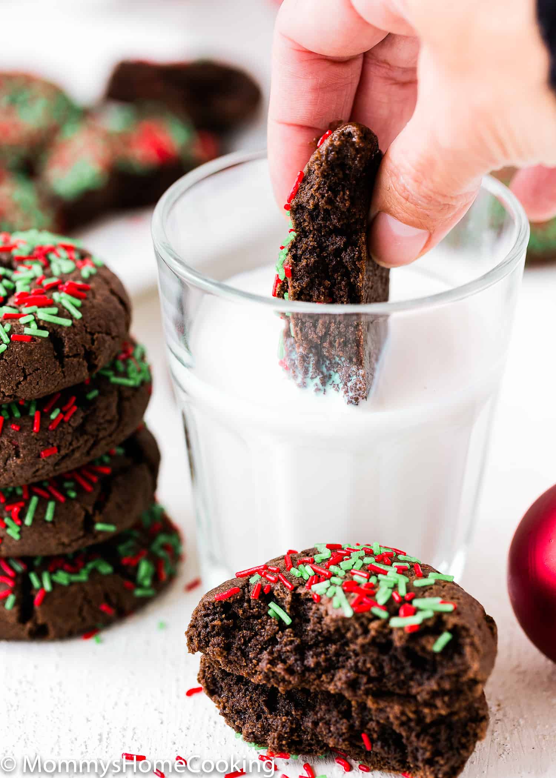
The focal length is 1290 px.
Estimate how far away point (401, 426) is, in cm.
29.6
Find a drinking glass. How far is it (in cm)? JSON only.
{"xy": [302, 387], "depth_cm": 29.6}
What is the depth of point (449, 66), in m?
0.250
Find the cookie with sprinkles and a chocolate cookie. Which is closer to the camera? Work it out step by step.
Cookie with sprinkles: pixel (350, 628), depth ~ 26.3 cm
Chocolate cookie: pixel (333, 265), depth ~ 29.0 cm
Depths: 26.3 < 29.0
Closer: cookie with sprinkles
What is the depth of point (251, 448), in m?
0.311
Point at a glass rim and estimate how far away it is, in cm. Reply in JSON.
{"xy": [326, 309], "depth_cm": 27.5}
